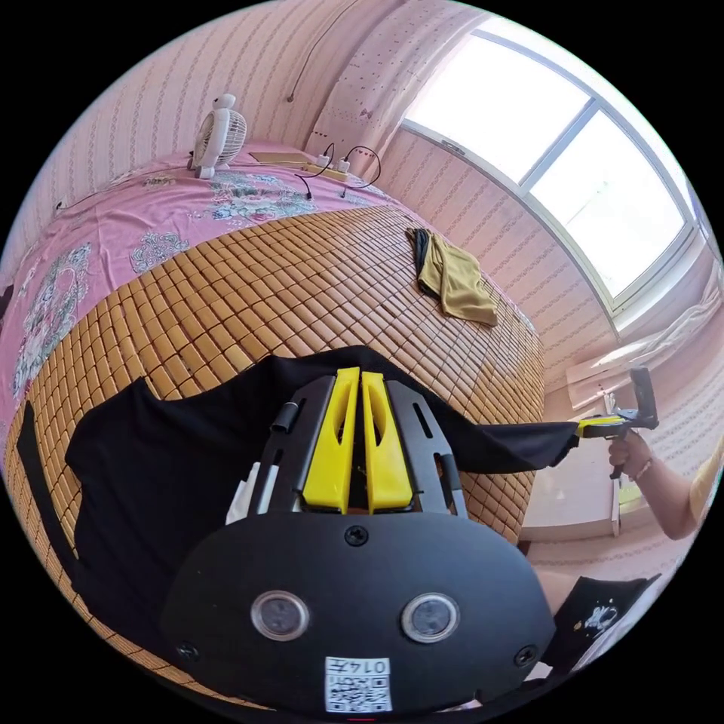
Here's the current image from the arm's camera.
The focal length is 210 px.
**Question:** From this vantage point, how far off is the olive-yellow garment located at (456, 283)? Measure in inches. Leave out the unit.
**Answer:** 18.8

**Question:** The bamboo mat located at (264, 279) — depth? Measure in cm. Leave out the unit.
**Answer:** 30.1

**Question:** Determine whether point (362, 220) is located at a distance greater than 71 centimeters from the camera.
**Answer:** no

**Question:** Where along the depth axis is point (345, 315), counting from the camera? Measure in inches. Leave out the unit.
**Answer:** 13.2

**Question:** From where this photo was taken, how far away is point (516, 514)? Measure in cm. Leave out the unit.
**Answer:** 29.5

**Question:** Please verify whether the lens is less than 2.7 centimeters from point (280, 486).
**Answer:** no

